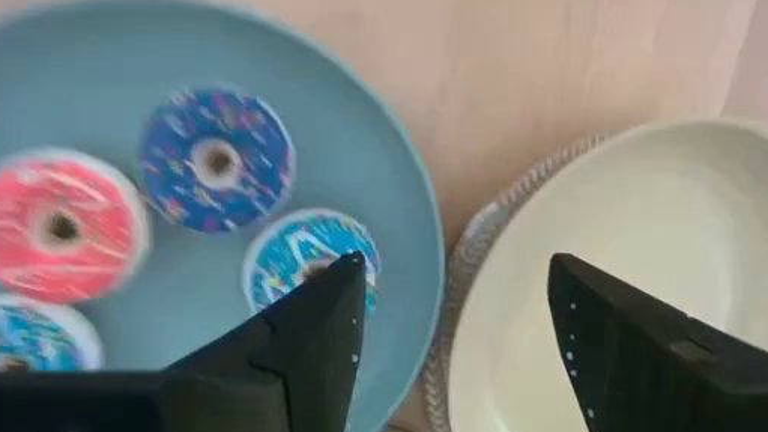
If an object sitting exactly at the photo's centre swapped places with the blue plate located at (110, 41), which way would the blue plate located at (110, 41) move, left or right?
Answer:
right
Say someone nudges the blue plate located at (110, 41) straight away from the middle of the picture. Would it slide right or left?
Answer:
left
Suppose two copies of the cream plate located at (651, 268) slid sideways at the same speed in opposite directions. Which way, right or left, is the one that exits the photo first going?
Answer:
right
